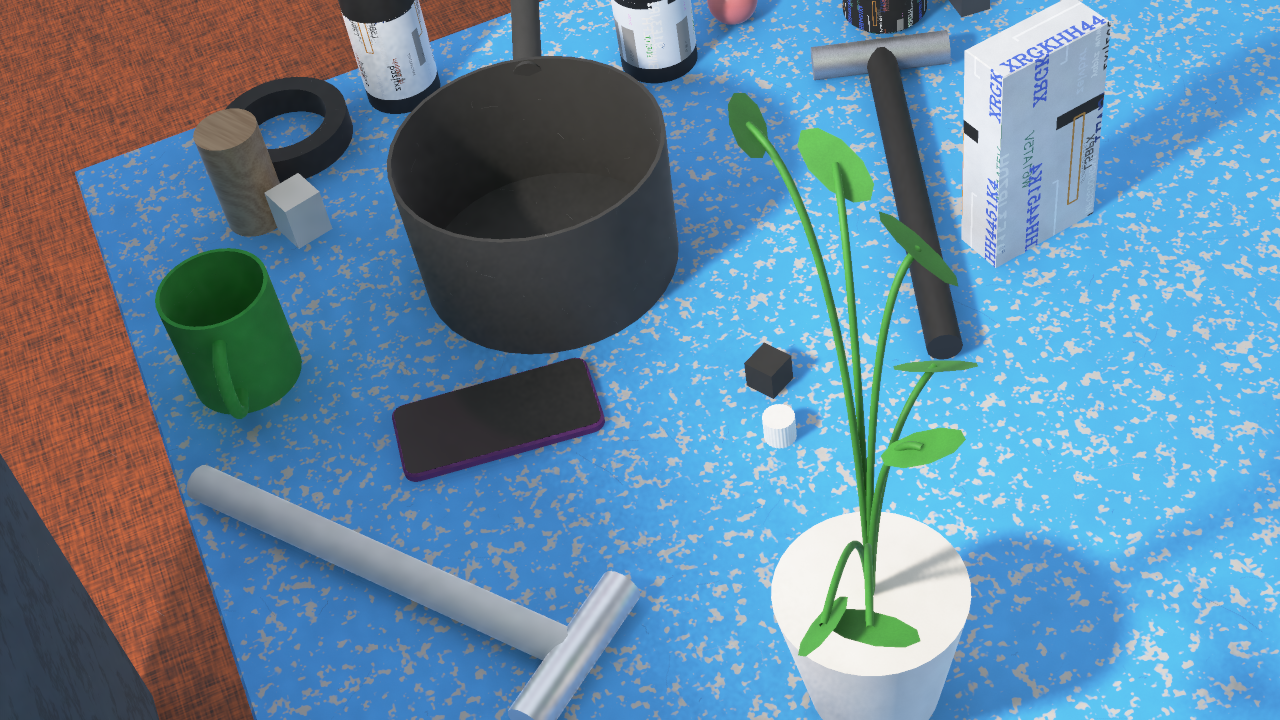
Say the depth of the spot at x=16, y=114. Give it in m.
2.73 m
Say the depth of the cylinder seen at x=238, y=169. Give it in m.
1.32 m
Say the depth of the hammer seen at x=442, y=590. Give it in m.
1.08 m
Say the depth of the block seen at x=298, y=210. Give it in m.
1.33 m
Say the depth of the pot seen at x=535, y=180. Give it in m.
1.36 m
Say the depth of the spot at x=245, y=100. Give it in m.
1.45 m
